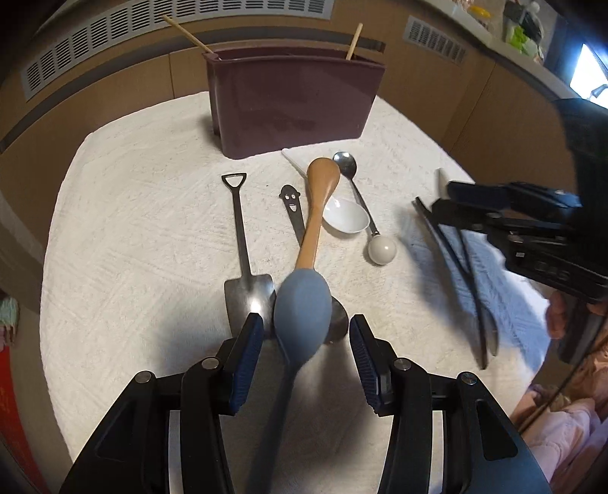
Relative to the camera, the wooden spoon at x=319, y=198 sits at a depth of 18.3 cm.
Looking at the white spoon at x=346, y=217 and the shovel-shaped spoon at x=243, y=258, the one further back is the white spoon.
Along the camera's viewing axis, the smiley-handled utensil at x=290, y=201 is 19.0 cm out.
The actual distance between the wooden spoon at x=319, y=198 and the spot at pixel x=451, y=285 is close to 13.6 cm.
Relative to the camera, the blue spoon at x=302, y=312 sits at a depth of 12.1 cm.
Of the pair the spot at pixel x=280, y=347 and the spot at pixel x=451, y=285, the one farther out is the spot at pixel x=451, y=285.
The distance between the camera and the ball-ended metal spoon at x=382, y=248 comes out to 16.2 cm.
